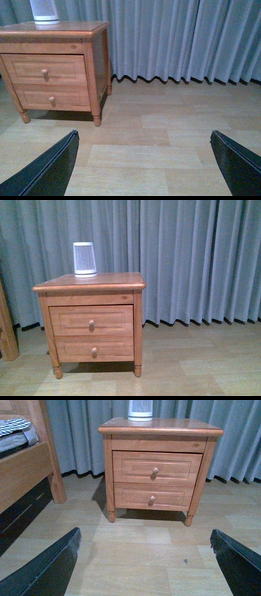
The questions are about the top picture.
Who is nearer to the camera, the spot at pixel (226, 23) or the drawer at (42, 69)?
The drawer at (42, 69).
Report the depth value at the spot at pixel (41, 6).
Approximately 76.7 centimetres.
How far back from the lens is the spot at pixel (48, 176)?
Approximately 7.1 centimetres.
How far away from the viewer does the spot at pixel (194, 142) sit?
Approximately 82.3 centimetres.
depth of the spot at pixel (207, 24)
Approximately 95.9 centimetres.
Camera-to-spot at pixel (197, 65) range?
Approximately 108.9 centimetres.
